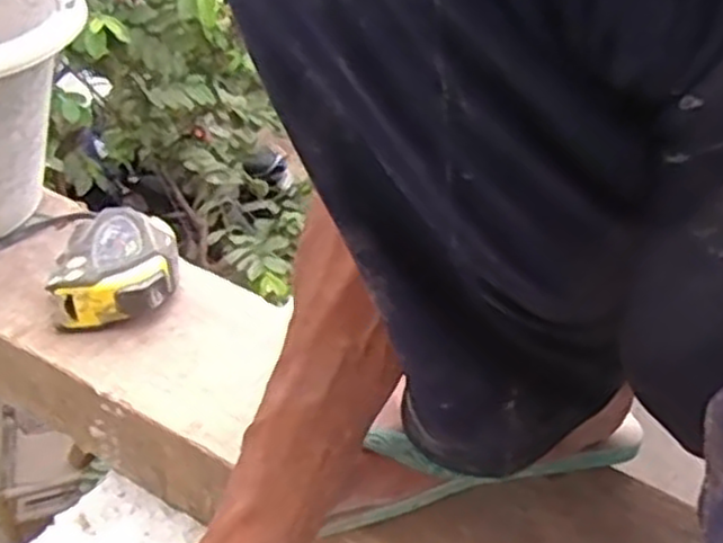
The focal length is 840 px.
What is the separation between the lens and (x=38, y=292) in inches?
23.73

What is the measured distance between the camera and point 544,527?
1.606ft

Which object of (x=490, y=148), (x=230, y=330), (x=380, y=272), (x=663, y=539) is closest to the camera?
(x=490, y=148)

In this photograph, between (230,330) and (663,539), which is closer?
(663,539)

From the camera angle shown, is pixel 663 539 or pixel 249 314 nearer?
pixel 663 539

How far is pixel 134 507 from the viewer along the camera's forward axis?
1.869 feet

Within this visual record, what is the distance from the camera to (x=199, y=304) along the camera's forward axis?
0.62 m

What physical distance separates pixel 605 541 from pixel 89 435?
0.35 metres

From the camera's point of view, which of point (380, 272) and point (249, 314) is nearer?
point (380, 272)

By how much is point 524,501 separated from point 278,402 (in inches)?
7.36

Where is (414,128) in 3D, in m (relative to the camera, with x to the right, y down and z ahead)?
(0.014, -0.036, 0.221)

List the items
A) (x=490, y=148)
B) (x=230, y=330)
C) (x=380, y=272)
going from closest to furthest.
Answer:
(x=490, y=148), (x=380, y=272), (x=230, y=330)

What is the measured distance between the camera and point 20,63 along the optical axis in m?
0.56

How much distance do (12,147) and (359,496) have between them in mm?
353

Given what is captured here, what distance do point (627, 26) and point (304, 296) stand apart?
0.829 feet

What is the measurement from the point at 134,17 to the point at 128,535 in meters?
2.21

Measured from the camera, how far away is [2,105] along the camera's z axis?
582mm

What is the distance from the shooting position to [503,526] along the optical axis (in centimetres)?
48.9

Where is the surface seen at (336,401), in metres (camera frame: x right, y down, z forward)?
(-0.012, 0.064, 0.408)

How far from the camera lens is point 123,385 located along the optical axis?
1.778ft

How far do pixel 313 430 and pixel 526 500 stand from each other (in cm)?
17.0

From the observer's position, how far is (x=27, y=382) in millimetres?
588

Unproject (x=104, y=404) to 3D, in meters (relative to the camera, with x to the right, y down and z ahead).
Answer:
(-0.169, 0.089, 0.549)
